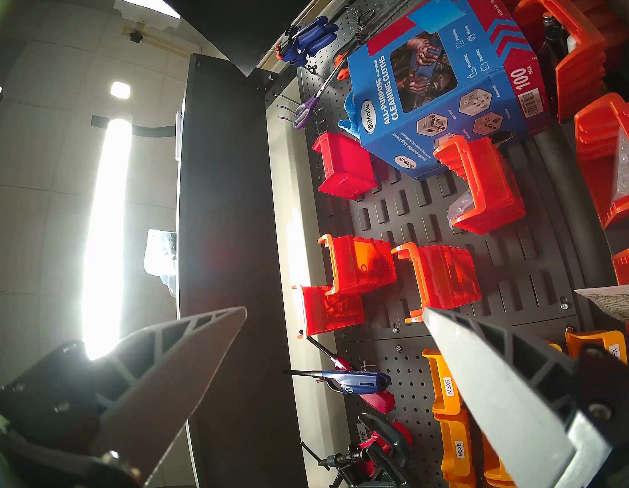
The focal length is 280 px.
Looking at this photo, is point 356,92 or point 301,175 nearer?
point 356,92

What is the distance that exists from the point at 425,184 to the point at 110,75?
2.42 meters

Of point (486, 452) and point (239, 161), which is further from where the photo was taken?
point (239, 161)

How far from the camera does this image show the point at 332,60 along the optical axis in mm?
772

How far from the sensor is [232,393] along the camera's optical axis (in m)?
0.65

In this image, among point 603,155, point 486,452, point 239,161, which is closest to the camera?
point 603,155

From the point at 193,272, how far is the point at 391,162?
0.52 m

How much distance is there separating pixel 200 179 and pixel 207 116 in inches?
8.97

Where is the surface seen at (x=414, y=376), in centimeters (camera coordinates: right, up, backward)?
(19.1, -25.8, -51.2)

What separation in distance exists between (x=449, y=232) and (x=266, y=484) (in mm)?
728

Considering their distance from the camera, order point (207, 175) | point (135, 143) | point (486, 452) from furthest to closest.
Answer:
1. point (135, 143)
2. point (207, 175)
3. point (486, 452)

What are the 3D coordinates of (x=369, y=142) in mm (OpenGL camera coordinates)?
(76, 142, -379)

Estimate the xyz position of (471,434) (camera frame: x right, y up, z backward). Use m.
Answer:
(0.241, -0.300, -0.378)

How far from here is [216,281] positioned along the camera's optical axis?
708mm

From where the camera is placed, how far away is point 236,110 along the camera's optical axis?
91.5cm

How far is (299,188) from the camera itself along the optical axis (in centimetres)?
103.8

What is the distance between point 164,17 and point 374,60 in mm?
1142

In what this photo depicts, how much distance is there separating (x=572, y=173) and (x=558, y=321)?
0.717ft

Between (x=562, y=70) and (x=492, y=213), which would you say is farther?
(x=492, y=213)

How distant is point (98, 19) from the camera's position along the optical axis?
5.792 feet

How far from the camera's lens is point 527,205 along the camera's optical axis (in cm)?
38.3

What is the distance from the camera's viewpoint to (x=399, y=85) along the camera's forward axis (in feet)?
1.13

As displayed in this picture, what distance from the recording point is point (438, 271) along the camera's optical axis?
34.8 centimetres
